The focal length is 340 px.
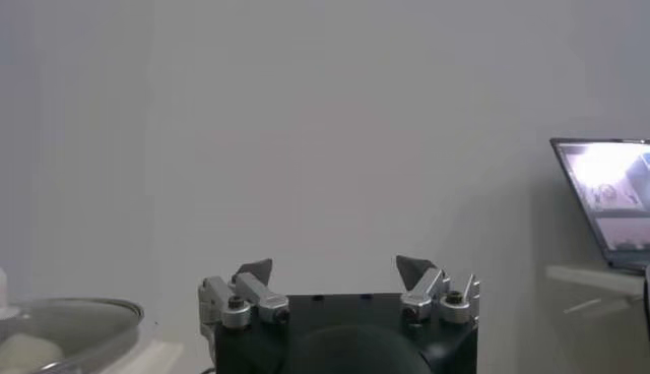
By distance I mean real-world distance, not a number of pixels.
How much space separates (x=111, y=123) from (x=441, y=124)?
0.636 meters

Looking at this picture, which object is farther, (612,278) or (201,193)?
(201,193)

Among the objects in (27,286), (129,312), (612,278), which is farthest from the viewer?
(27,286)

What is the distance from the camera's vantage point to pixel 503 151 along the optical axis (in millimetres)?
681

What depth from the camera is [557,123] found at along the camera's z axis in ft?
2.282

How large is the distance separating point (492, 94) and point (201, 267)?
67.0 cm

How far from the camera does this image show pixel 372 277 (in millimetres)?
641

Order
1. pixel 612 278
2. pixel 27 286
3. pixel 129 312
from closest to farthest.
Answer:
pixel 129 312 < pixel 612 278 < pixel 27 286

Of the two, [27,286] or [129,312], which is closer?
[129,312]

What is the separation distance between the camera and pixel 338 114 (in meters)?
0.653

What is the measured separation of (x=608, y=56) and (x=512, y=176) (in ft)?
1.152

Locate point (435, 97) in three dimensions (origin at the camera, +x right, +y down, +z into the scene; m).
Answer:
(0.217, -0.193, 0.674)

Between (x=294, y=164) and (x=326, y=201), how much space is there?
9.5 centimetres

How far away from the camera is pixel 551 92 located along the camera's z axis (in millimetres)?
698

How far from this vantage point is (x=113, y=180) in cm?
61.6

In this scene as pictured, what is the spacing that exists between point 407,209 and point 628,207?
378 mm

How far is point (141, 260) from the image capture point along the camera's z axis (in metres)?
0.612

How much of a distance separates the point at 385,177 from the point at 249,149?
267mm

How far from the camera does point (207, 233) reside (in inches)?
24.46

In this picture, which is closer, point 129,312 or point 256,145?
point 129,312

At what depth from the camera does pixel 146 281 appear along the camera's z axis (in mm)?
610

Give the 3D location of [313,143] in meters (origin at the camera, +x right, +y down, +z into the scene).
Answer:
(-0.027, -0.094, 0.644)

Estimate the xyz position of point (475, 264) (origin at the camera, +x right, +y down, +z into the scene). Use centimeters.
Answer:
(29.4, 14.2, 66.1)
